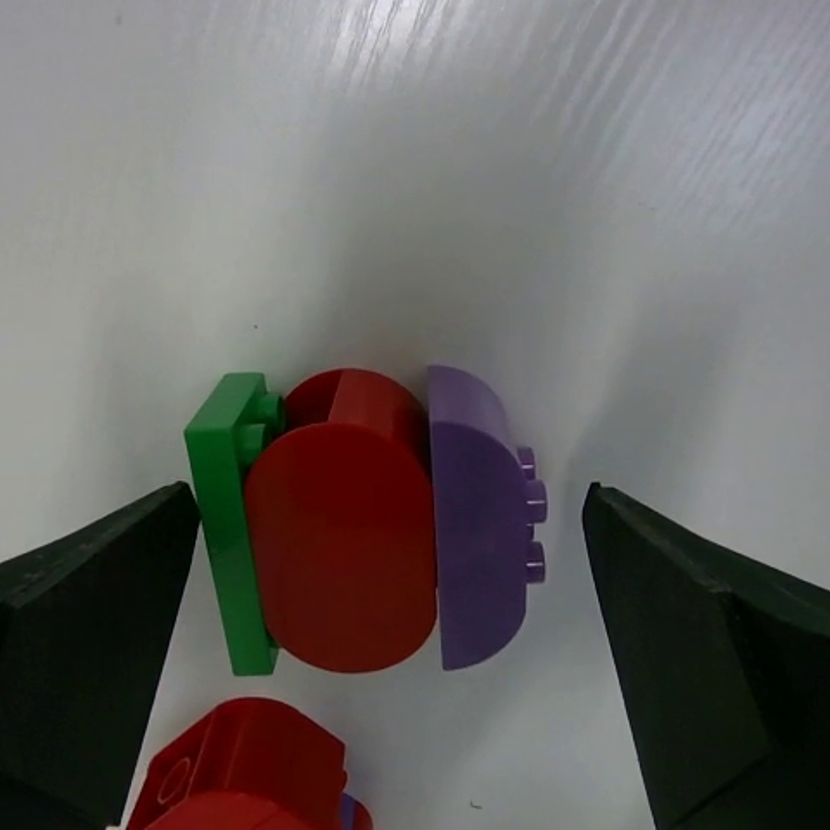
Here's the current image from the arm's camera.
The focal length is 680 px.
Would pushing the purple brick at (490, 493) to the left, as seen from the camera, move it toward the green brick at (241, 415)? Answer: yes
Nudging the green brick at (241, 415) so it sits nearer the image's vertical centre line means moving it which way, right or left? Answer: right
